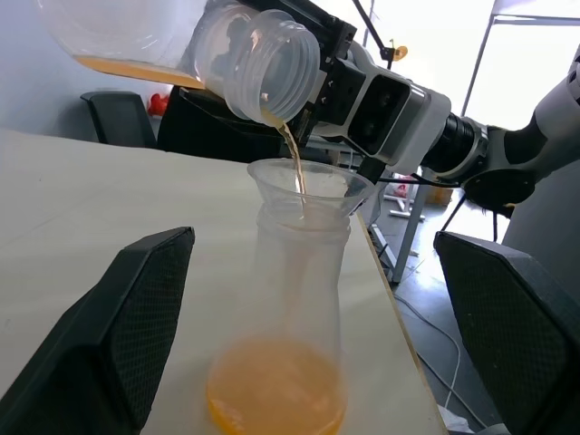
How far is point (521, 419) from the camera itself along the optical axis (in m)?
0.067

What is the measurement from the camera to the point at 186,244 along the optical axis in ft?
0.319

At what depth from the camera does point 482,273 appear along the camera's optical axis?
0.256 ft

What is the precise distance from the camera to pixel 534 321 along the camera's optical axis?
0.063 meters

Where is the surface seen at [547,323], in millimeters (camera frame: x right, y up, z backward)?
(44, -18, -60)

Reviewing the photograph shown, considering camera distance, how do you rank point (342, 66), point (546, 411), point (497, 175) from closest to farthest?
point (546, 411) < point (342, 66) < point (497, 175)

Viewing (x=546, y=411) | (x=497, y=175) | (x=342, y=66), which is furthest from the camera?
(x=497, y=175)

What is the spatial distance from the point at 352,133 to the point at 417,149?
0.152ft

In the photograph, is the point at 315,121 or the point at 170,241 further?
the point at 315,121

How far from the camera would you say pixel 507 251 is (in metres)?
0.075

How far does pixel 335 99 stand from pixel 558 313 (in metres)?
0.167

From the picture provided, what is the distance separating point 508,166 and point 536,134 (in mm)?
31

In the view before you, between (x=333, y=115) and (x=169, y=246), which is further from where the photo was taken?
(x=333, y=115)

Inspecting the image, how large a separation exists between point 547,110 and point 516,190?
7.1 centimetres

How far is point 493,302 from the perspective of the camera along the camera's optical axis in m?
0.075

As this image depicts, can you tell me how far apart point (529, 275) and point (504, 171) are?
27.5 cm

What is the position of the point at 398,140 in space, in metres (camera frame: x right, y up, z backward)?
(0.068, 0.050, -0.228)

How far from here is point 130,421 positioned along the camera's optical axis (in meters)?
0.065

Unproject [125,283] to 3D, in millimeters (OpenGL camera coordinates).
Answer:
(-30, -12, -65)

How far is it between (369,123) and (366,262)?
278 millimetres

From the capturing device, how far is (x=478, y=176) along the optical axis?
0.312 metres

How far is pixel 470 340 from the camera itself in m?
0.084

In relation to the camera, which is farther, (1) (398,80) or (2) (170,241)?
(1) (398,80)
